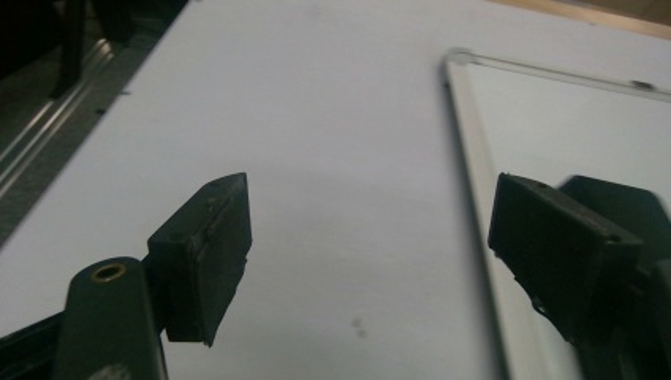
Q1. please estimate depth for the spot at pixel (383, 235)
(A) 111 millimetres
(B) 176 millimetres
A1. (B)

Q2. please estimate depth for the spot at pixel (372, 345)
(A) 297 millimetres
(B) 33 millimetres
(C) 143 millimetres
(D) 69 millimetres
A2. (C)

Q3. please estimate depth for the spot at pixel (409, 347)
(A) 145 millimetres
(B) 269 millimetres
A3. (A)

Q4. please estimate depth for the spot at pixel (174, 141)
(A) 104 millimetres
(B) 624 millimetres
(C) 343 millimetres
(D) 189 millimetres
A4. (D)

